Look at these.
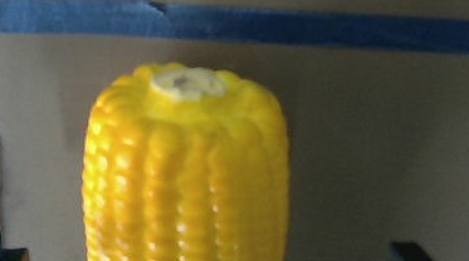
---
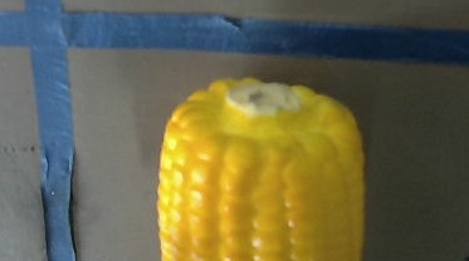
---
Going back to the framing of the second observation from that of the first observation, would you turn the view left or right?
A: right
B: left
B
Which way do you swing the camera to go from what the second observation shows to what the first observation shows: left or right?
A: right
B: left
A
